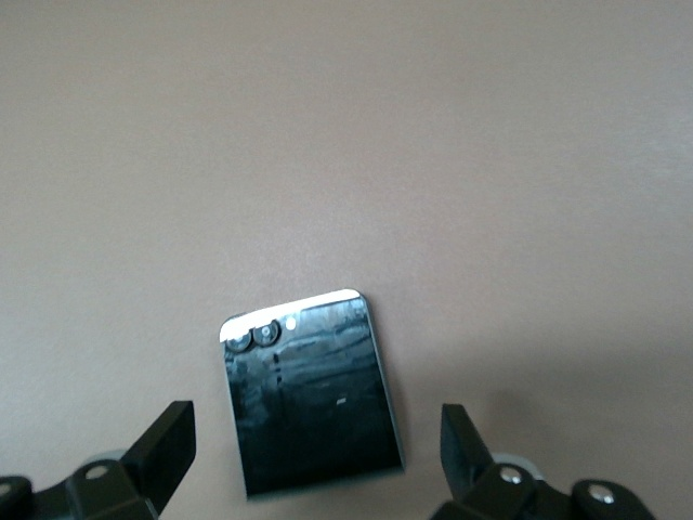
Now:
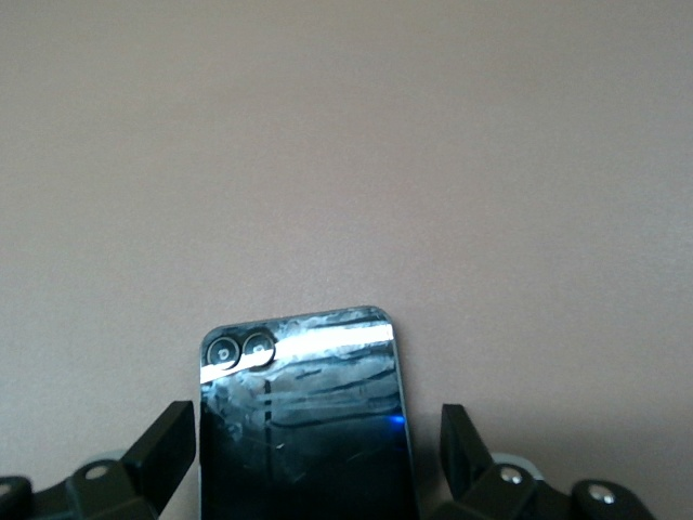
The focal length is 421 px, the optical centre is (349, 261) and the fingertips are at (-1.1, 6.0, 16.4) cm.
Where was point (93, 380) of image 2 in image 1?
[137, 366]
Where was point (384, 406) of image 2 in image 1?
[365, 363]
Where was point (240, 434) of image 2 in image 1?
[260, 395]
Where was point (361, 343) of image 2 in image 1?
[343, 318]
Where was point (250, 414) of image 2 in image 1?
[266, 379]
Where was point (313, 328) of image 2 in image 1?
[305, 310]
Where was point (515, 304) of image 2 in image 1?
[462, 274]
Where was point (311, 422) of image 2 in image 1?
[312, 380]
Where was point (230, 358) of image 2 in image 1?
[244, 339]
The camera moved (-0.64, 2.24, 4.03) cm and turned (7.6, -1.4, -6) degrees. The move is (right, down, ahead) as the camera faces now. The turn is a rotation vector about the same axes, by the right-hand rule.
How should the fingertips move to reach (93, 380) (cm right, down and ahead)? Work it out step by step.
Same point in image 1: (137, 366)
Lens distortion: small
Corrected for the turn = (137, 366) rotated by (-7.6, 1.4, 6) degrees = (129, 403)
Shift in x = 129 - 93 = 36 px
Pixels from centre = 129 - 349 = -220 px
Depth = (focal length · move right - pixels from centre · move ahead) / shift = (421 · (-0.64) - (-220) · 4.03) / 36 = (-269.44 - (-886.6)) / 36 = 617.16 / 36 = 17.1 cm
Right of the camera = (x - centre x) · depth / focal length = (93 - 349) · 17.1 / 421 = -10.4 cm
Down from the camera = (y - centre y) · depth / focal length = (380 - 261) · 17.1 / 421 = 4.8 cm
From the fingertips = (right, down, depth) - fingertips = (-10.4, 4.8, 17.1) - (-1.1, 6.0, 16.4) = (-9.3, -1.2, 0.7) cm
Would closing now pinch that exact spot? no
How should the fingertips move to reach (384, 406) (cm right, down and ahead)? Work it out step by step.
Same point in image 1: (365, 363)
Lens distortion: small
Corrected for the turn = (365, 363) rotated by (-7.6, 1.4, 6) degrees = (362, 426)
Shift in x = 362 - 384 = -22 px
Pixels from centre = 362 - 349 = 13 px
Depth = (focal length · move right - pixels from centre · move ahead) / shift = (421 · (-0.64) - 13 · 4.03) / (-22) = (-269.44 - 52.39) / (-22) = -321.83 / (-22) = 14.6 cm
Right of the camera = (x - centre x) · depth / focal length = (384 - 349) · 14.6 / 421 = 1.2 cm
Down from the camera = (y - centre y) · depth / focal length = (406 - 261) · 14.6 / 421 = 5.0 cm
From the fingertips = (right, down, depth) - fingertips = (1.2, 5.0, 14.6) - (-1.1, 6.0, 16.4) = (2.3, -1.0, -1.8) cm
Would closing now pinch that exact spot? maybe
